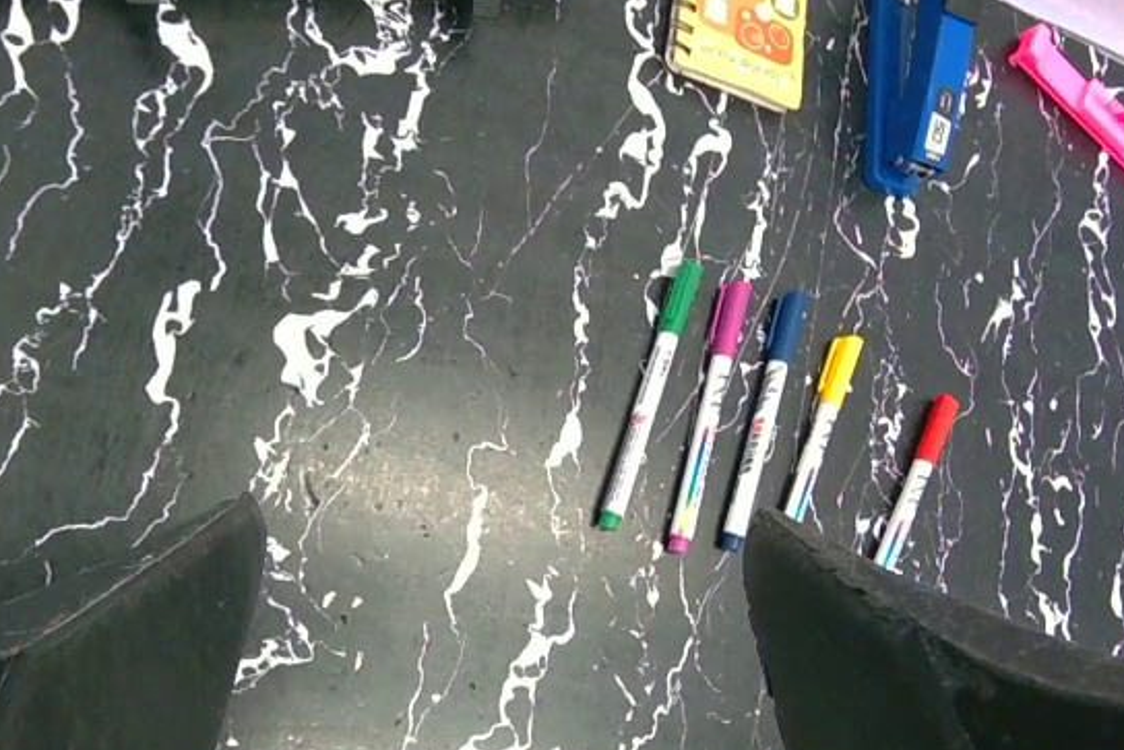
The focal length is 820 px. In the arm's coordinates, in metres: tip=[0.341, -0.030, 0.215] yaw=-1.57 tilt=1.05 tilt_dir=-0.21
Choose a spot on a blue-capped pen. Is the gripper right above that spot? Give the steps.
Blue-capped pen: at (786, 327)
Where the gripper would land: (335, 524)
Error right in the image ~ 0.223 m
Error up in the image ~ 0.103 m
Image right, in the arm's axes = (cos(yaw), sin(yaw)) = (cos(-1.57), sin(-1.57)) = (0.001, -1.000)
Image up, in the arm's axes = (-sin(yaw), cos(yaw)) = (1.000, 0.001)
Move = error right * image right + error up * image up = 0.223 * (0.001, -1.000) + 0.103 * (1.000, 0.001) = (0.103, -0.223) m
Goal = tip + move = (0.341, -0.030) + (0.103, -0.223) = (0.444, -0.253) m
Distance to move = sqrt(0.103**2 + (-0.223)**2) = 0.246 m
Lined up (within 0.02 m)? 0.246 >= 0.02, so no
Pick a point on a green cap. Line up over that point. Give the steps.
Green cap: at (676, 310)
Where the gripper would land: (335, 524)
Error right in the image ~ 0.159 m
Error up in the image ~ 0.105 m
Image right, in the arm's axes = (cos(yaw), sin(yaw)) = (cos(-1.57), sin(-1.57)) = (0.001, -1.000)
Image up, in the arm's axes = (-sin(yaw), cos(yaw)) = (1.000, 0.001)
Move = error right * image right + error up * image up = 0.159 * (0.001, -1.000) + 0.105 * (1.000, 0.001) = (0.105, -0.159) m
Goal = tip + move = (0.341, -0.030) + (0.105, -0.159) = (0.446, -0.189) m
Distance to move = sqrt(0.105**2 + (-0.159)**2) = 0.191 m
Lined up before moving (within 0.02 m)? 0.191 >= 0.02, so no
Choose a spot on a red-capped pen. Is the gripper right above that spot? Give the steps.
Red-capped pen: at (928, 451)
Where the gripper would land: (335, 524)
Error right in the image ~ 0.314 m
Error up in the image ~ 0.042 m
Image right, in the arm's axes = (cos(yaw), sin(yaw)) = (cos(-1.57), sin(-1.57)) = (0.001, -1.000)
Image up, in the arm's axes = (-sin(yaw), cos(yaw)) = (1.000, 0.001)
Move = error right * image right + error up * image up = 0.314 * (0.001, -1.000) + 0.042 * (1.000, 0.001) = (0.042, -0.314) m
Goal = tip + move = (0.341, -0.030) + (0.042, -0.314) = (0.383, -0.344) m
Distance to move = sqrt(0.042**2 + (-0.314)**2) = 0.317 m
Lined up (within 0.02 m)? 0.317 >= 0.02, so no
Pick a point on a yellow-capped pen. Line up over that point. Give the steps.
Yellow-capped pen: at (841, 362)
Where the gripper would land: (335, 524)
Error right in the image ~ 0.258 m
Error up in the image ~ 0.087 m
Image right, in the arm's axes = (cos(yaw), sin(yaw)) = (cos(-1.57), sin(-1.57)) = (0.001, -1.000)
Image up, in the arm's axes = (-sin(yaw), cos(yaw)) = (1.000, 0.001)
Move = error right * image right + error up * image up = 0.258 * (0.001, -1.000) + 0.087 * (1.000, 0.001) = (0.087, -0.258) m
Goal = tip + move = (0.341, -0.030) + (0.087, -0.258) = (0.428, -0.288) m
Distance to move = sqrt(0.087**2 + (-0.258)**2) = 0.272 m
Lined up before moving (within 0.02 m)? 0.272 >= 0.02, so no
